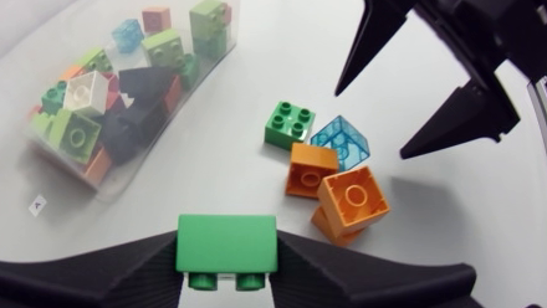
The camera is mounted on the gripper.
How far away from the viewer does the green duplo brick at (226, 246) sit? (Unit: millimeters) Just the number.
81
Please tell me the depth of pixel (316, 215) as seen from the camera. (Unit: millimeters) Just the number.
182
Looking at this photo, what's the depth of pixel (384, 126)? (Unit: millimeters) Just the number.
247
